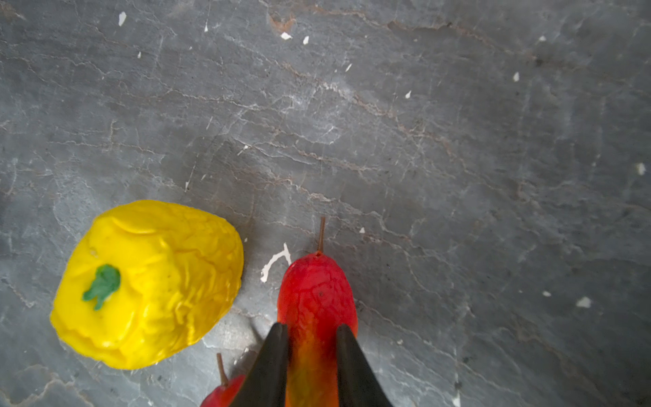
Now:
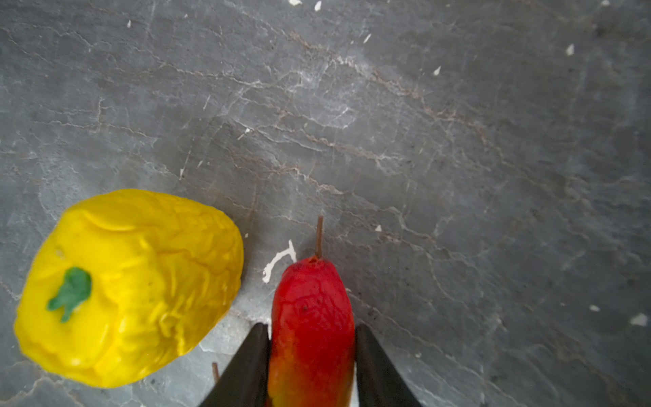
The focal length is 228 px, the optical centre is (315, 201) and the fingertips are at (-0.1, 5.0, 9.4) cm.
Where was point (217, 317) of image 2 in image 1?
[221, 311]
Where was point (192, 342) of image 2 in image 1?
[200, 331]
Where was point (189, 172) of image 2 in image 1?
[193, 184]
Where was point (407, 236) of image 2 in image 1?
[387, 236]
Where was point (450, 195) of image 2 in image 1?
[422, 200]
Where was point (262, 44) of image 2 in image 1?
[258, 72]
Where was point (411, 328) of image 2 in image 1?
[393, 318]
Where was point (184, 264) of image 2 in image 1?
[195, 261]
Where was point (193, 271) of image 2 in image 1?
[202, 267]
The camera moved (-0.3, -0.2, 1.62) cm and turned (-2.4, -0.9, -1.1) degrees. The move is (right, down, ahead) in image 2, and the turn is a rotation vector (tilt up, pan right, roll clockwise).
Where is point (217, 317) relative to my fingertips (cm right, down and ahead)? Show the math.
Same point in image 1: (221, 311)
Lens distortion: small
Corrected for the turn = (221, 311) rotated by (2.4, 0.9, 1.1) degrees = (225, 297)
Parallax in y = 297 - 317 = -20 px
Pixels from centre = 297 - 201 = 96 px
Depth = (focal length * move down - pixels from centre * move ahead) / parallax = (228 * (-0.2) - 96 * 1.62) / (-20) = (-45.6 - 155.52) / (-20) = -201.12 / (-20) = 10.1 cm
Right of the camera ~ -4.3 cm
Down from the camera ~ 4.8 cm
Offset = (right, down, depth) - fingertips = (-4.3, 4.8, 10.1) - (-0.1, 5.0, 9.4) = (-4.2, -0.2, 0.7) cm
Would closing now pinch that exact spot? maybe
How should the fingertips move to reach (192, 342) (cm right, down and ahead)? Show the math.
Same point in image 1: (200, 331)
Lens distortion: small
Corrected for the turn = (200, 331) rotated by (2.4, 0.9, 1.1) degrees = (205, 316)
Parallax in y = 316 - 342 = -26 px
Pixels from centre = 316 - 201 = 115 px
Depth = (focal length * move down - pixels from centre * move ahead) / parallax = (228 * (-0.2) - 115 * 1.62) / (-26) = (-45.6 - 186.3) / (-26) = -231.9 / (-26) = 8.9 cm
Right of the camera ~ -4.8 cm
Down from the camera ~ 5.2 cm
Offset = (right, down, depth) - fingertips = (-4.8, 5.2, 8.9) - (-0.1, 5.0, 9.4) = (-4.7, 0.2, -0.5) cm
Would closing now pinch that exact spot? maybe
